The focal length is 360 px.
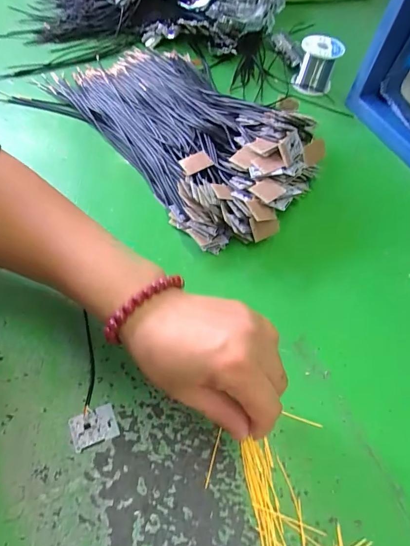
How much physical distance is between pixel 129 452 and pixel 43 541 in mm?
71

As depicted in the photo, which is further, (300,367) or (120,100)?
(120,100)

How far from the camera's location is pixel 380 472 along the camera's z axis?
0.28m

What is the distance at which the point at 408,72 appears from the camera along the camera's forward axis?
1.659 ft

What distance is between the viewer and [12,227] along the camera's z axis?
25.3cm

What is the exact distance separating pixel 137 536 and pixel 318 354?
7.71 inches

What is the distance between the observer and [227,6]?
0.56m

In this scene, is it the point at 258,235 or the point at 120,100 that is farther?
the point at 120,100

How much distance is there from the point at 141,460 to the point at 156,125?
1.266 feet

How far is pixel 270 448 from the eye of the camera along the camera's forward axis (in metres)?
0.27

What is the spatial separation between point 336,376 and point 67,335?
0.769 ft

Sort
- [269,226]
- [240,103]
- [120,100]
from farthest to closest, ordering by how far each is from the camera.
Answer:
[120,100]
[240,103]
[269,226]

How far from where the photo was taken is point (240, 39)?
597 mm

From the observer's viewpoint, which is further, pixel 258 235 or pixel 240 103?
pixel 240 103

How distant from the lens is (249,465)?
0.871 ft

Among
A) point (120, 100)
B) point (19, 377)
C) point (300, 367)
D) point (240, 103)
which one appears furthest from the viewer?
point (120, 100)

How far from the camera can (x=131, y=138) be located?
0.46 meters

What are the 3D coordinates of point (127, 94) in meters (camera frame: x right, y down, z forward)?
(-0.109, -0.251, 0.507)

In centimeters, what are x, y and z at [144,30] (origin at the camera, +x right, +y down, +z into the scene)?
(-10.3, -41.7, 61.9)

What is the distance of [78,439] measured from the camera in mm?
264

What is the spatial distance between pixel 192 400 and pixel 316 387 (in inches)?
5.05

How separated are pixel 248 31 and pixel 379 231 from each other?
1.316 ft

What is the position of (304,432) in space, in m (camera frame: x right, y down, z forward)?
(0.078, 0.124, 0.285)
